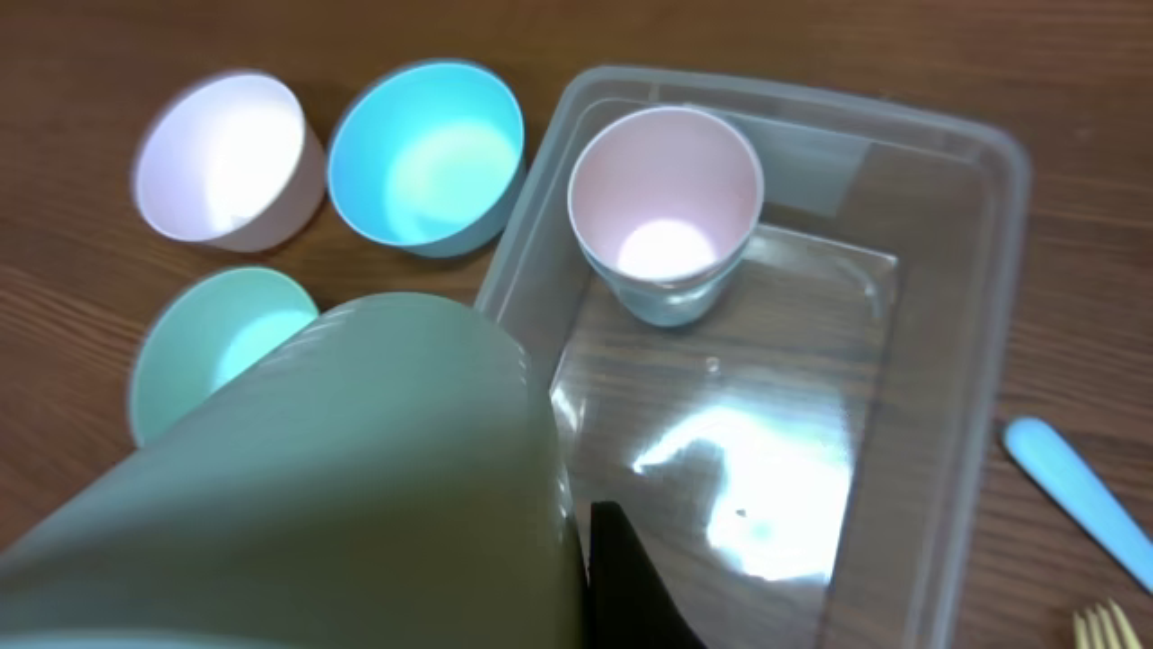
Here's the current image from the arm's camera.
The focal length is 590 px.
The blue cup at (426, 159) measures 4.5 inches across.
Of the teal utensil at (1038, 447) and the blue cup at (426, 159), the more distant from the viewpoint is the blue cup.
